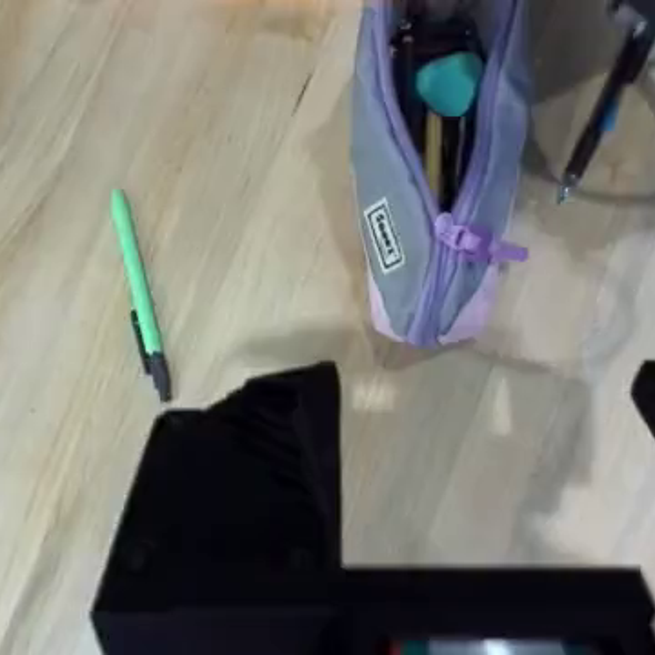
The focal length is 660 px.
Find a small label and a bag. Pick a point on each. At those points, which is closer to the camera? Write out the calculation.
Small label: pixel (384, 235), depth ≈ 38.0 cm
Bag: pixel (437, 251), depth ≈ 34.2 cm
Compare the depths: 34.2 < 38.0
Closer to the camera: bag
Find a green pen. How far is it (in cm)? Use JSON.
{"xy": [146, 328], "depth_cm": 43.0}
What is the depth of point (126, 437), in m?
0.433
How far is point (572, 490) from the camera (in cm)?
41.2
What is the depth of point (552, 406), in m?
0.418
